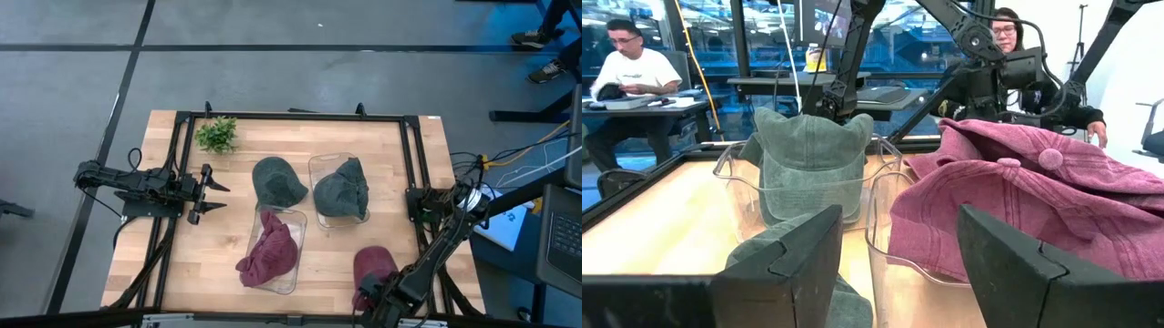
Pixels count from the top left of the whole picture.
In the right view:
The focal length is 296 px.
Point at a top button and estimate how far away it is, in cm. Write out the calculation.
Position in the image: (1050, 158)
Endpoints: (1041, 153), (1061, 165)
Size in pixels = sqrt((1061 - 1041)**2 + (165 - 153)**2) = 23 px
Physical size ~ 1.8 cm
Distance from the camera = focal length * physical size / size in pixels = 296 * 1.8 / 23 = 23.2 cm
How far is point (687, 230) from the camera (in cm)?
44.3
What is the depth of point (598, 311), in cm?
3.5
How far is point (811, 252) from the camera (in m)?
0.067
